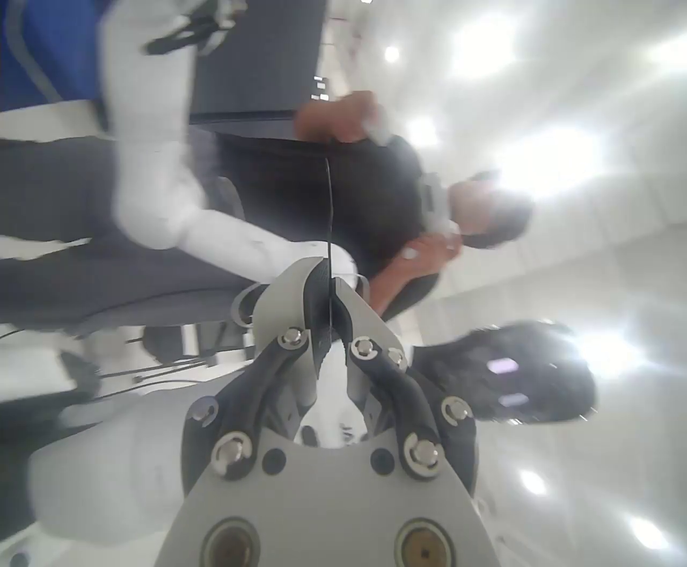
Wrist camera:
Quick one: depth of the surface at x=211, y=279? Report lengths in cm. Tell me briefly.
Around 47 centimeters.
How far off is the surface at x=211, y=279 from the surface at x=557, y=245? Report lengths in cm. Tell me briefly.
Best guess: 395 centimeters.
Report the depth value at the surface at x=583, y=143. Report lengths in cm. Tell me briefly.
251 centimeters.
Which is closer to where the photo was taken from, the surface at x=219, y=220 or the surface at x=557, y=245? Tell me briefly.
The surface at x=219, y=220, by the look of it.
